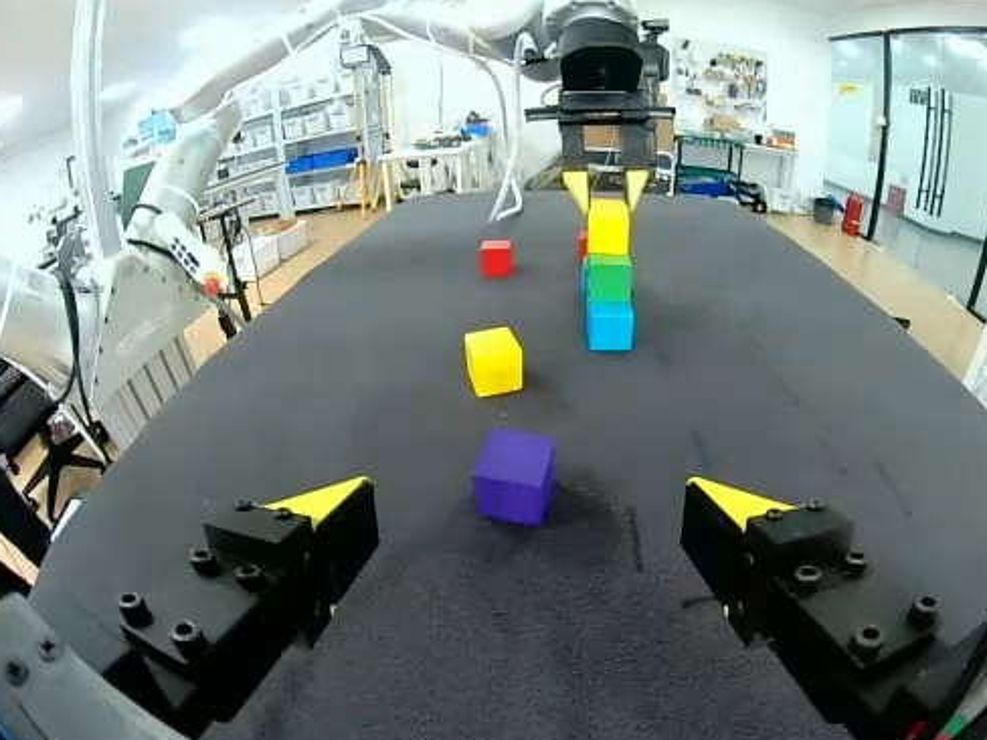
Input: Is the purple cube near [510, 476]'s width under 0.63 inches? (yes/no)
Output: no
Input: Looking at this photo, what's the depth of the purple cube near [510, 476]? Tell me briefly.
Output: I'd say 6.6 inches.
